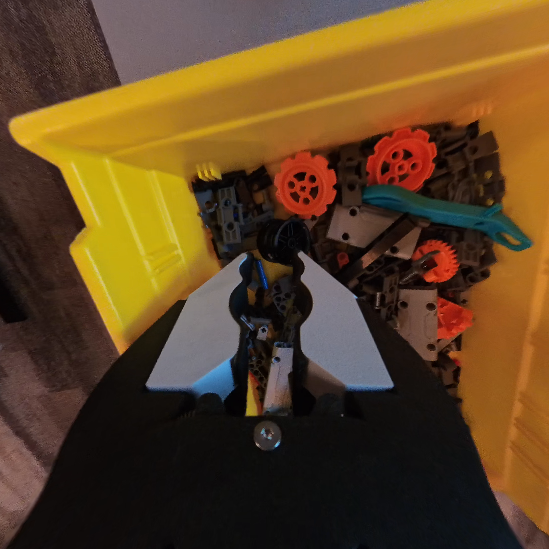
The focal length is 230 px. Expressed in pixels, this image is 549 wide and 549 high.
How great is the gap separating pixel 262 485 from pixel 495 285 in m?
0.19

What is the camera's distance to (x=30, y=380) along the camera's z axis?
1121 millimetres

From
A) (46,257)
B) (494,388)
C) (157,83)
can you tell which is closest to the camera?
(157,83)

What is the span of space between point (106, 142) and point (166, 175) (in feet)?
0.15

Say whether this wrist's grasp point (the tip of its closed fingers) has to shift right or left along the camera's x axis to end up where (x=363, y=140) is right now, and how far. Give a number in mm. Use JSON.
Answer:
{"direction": "right", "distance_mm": 55}

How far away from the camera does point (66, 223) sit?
87.6cm

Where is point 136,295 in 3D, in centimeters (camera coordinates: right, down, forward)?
(-5.5, 0.8, 9.2)

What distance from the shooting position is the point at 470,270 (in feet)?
0.52

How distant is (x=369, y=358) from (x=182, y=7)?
0.20 m

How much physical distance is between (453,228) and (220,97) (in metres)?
0.15

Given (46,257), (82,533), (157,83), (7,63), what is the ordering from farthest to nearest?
(46,257) > (7,63) > (157,83) > (82,533)

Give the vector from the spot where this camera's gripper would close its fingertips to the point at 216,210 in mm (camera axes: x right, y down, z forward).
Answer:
(-39, -29, 3)

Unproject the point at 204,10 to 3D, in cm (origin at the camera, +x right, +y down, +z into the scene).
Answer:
(-4.0, -15.0, 13.1)

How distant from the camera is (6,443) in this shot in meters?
1.26

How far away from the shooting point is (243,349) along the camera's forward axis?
0.245 ft

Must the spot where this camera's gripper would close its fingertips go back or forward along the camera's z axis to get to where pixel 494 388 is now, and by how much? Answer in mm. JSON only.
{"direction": "forward", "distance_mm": 19}

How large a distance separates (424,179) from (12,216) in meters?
1.31

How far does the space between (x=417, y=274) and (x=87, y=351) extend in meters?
1.37

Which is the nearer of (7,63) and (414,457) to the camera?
(414,457)

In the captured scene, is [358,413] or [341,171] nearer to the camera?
[358,413]

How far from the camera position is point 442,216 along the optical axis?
13.8cm

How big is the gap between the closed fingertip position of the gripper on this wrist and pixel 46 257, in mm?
1193

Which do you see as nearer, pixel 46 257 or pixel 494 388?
pixel 494 388

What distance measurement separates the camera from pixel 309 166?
136 millimetres

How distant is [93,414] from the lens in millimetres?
58

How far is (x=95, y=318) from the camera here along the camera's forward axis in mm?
1007

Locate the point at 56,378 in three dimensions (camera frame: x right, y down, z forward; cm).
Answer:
(-105.6, 50.5, 111.6)
